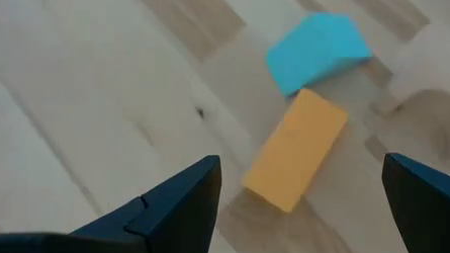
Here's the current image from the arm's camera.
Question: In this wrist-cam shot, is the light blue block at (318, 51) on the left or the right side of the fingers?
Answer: right

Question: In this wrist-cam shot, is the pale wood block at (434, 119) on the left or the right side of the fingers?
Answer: right

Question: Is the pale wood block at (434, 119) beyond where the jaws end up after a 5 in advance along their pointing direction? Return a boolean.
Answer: false

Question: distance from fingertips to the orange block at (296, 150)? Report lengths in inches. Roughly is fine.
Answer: 2 in

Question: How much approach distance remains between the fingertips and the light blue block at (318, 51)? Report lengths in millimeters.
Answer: 79 mm

